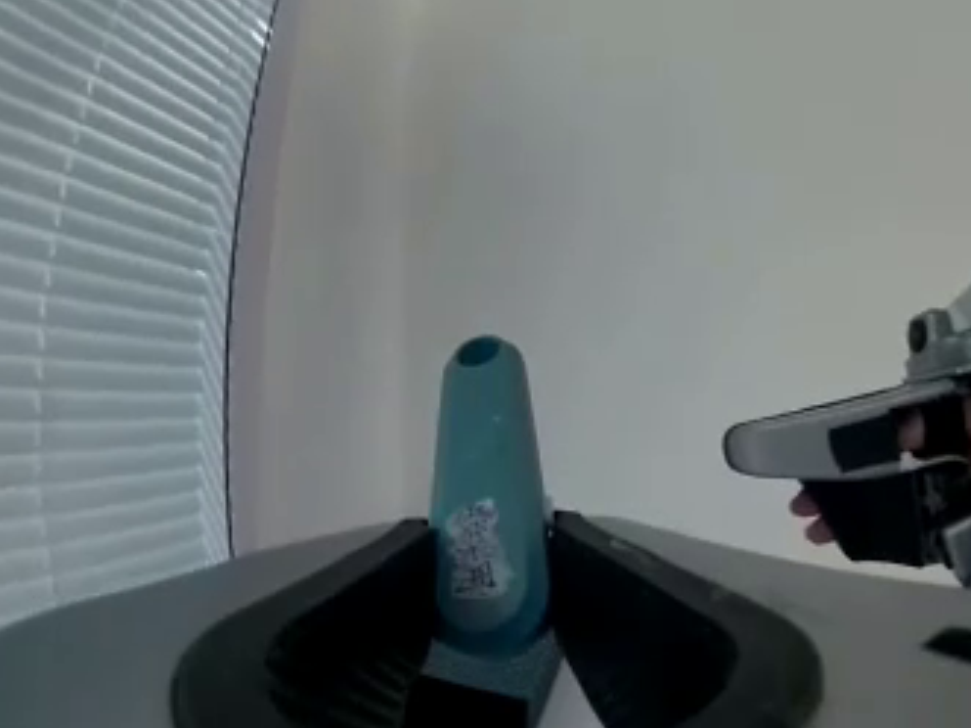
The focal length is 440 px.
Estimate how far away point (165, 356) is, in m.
0.328
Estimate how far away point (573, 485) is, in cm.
52.6
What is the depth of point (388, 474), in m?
0.576
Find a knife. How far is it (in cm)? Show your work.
Position in the image: (485, 500)
Edge pixels: (431, 498), (543, 494)
Span in the image = sqrt((543 - 431)^2 + (498 - 494)^2) = 112 px
True span: about 2.8 cm
Distance = focal length * true span / span in the image = 440 * 2.8 / 112 = 11.0 cm
